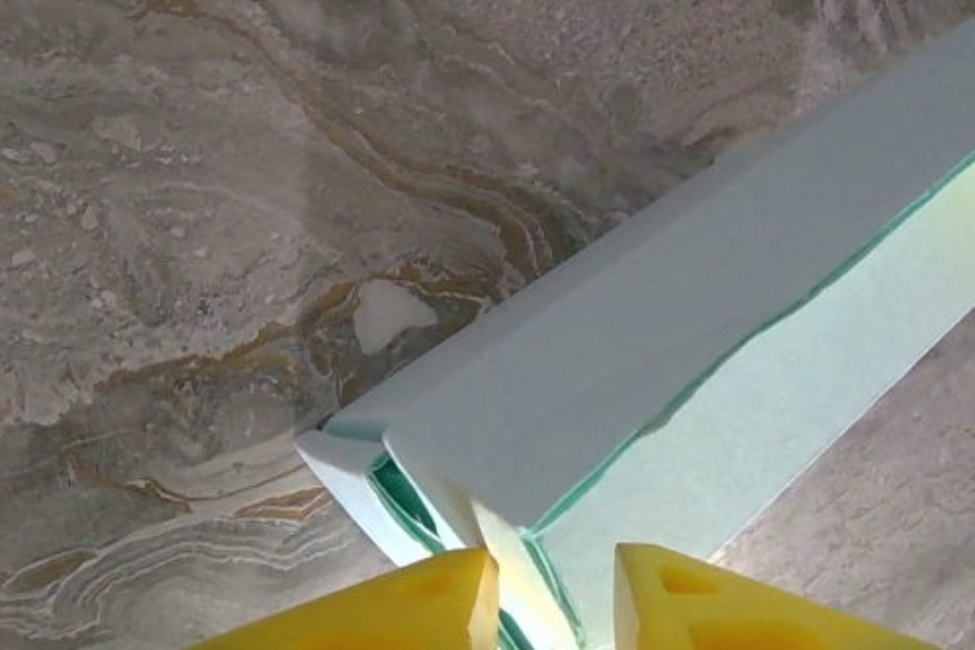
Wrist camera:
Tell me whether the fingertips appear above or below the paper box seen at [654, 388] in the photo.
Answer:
Below
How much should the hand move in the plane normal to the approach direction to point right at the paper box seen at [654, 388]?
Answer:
12 mm right, then 21 mm up
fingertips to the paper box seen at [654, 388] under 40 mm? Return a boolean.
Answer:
True
